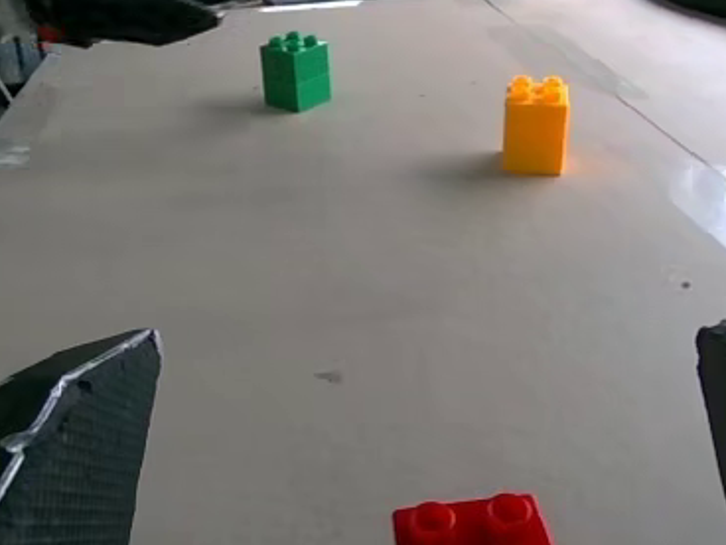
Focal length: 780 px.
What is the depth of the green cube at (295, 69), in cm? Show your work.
Physical size ≈ 4.7 cm
Opposite edges: (293, 32), (299, 111)
Size in pixels = √((299 − 293)² + (111 − 32)²) = 79 px
Depth = focal length × physical size ÷ size in pixels = 780 × 4.7 ÷ 79 = 46.4 cm
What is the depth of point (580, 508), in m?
0.20
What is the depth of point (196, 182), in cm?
39.1
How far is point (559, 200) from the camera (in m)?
0.35
